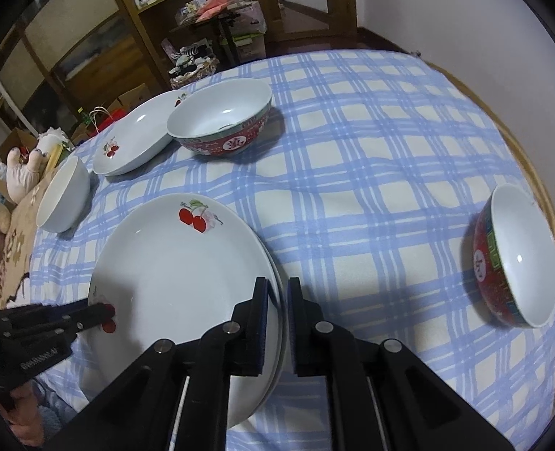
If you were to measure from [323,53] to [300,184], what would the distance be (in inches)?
11.27

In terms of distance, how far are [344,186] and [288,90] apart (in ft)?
0.559

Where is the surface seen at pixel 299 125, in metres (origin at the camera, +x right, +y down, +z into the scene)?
(0.024, -0.105, 0.218)

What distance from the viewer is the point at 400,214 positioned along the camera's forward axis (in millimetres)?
152

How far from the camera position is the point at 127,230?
0.171 meters

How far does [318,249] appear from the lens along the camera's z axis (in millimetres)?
150

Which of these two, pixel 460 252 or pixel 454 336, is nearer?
pixel 454 336

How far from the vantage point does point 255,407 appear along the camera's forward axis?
0.297 feet

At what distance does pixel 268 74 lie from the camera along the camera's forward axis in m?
0.281

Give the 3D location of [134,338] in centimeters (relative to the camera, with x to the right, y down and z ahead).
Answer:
(-12.8, 10.1, 15.0)

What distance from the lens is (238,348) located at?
7.1 centimetres

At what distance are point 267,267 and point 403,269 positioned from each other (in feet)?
0.310

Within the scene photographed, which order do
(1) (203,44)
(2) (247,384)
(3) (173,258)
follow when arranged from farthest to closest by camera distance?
(1) (203,44), (3) (173,258), (2) (247,384)

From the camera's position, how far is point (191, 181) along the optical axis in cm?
19.9

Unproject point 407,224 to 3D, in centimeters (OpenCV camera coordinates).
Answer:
(9.8, -0.1, 14.7)

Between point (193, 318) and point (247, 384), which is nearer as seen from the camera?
point (247, 384)

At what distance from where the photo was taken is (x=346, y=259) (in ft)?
0.475

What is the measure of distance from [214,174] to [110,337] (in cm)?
18.5

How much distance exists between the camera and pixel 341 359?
0.060 meters

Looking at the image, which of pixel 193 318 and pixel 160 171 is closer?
pixel 193 318

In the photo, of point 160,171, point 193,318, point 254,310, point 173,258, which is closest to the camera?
point 254,310

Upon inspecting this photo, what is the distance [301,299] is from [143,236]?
0.155 metres

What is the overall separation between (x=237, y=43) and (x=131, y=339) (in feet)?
5.056
